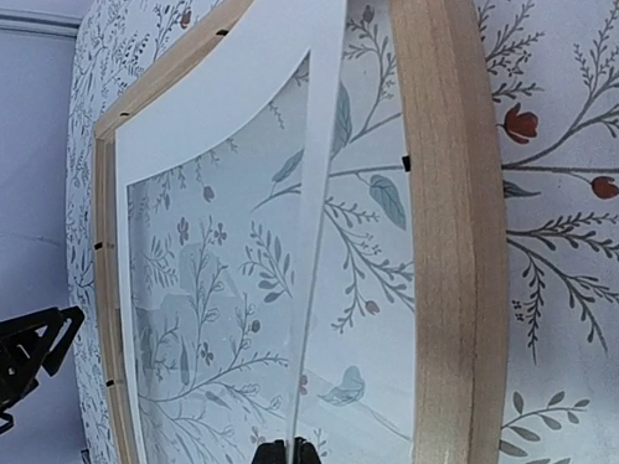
### The point at (314, 300) is how far from the camera?
6.9 in.

### The point at (509, 418) — depth?
4.5 in.

### which one is more distant the point at (175, 334) or the point at (612, 365)
The point at (175, 334).

### How far from the point at (175, 334) is the point at (565, 6)?
11.1 in.

### Along the viewing direction, how far away is the point at (565, 6)?
3.8 in.

### Please determine whether the point at (422, 46) is closer to the camera than the point at (226, 379). Write 1 for yes and 0 for no.
1

### Please compute the straight-line distance between the point at (612, 365) and the point at (509, 418).
1.5 in.

